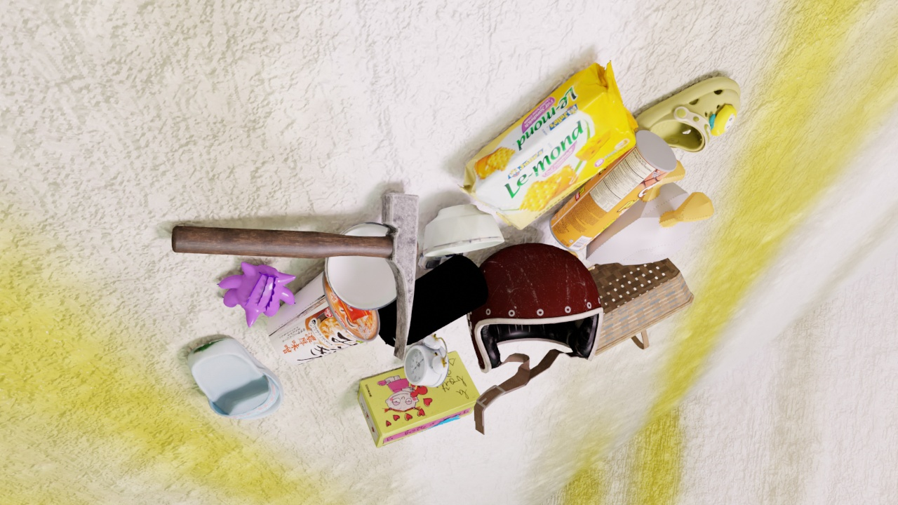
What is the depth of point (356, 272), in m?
0.849
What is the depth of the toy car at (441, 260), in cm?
101.0
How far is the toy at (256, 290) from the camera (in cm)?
84.9
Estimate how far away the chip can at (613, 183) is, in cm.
99.5
